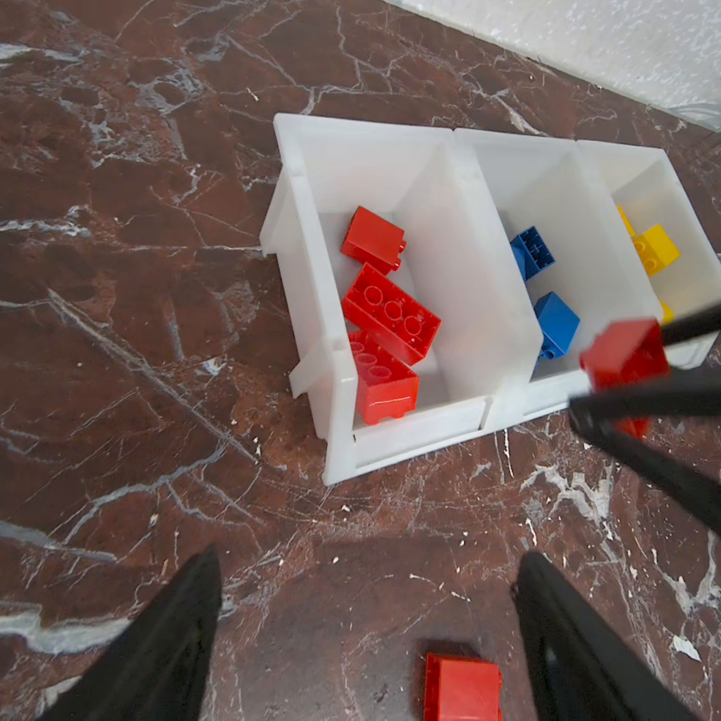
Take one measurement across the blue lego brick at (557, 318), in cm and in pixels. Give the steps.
Physical size: about 4.6 cm
Endpoints: (555, 293), (561, 355)
Size in the image = sqrt((561 - 555)^2 + (355 - 293)^2) = 62 px
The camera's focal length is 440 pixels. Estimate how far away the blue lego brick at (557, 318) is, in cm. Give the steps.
Distance from the camera = focal length * physical size / size in the image = 440 * 4.6 / 62 = 32.6 cm
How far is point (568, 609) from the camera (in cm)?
7.5
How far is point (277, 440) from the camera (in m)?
0.258
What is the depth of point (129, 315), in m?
0.248
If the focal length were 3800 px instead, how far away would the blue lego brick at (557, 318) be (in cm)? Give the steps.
Distance from the camera = focal length * physical size / size in the image = 3800 * 4.6 / 62 = 281.9 cm
